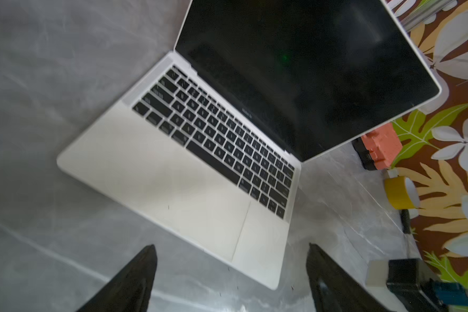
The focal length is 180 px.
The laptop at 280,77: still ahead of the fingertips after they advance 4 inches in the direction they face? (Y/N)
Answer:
Y
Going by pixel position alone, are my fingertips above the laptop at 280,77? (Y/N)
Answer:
N.
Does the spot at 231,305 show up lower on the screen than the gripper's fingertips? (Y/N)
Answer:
Y.
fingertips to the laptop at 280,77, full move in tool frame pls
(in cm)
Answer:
Move the gripper 7.2 centimetres to the right, 6.7 centimetres up and 21.4 centimetres forward.
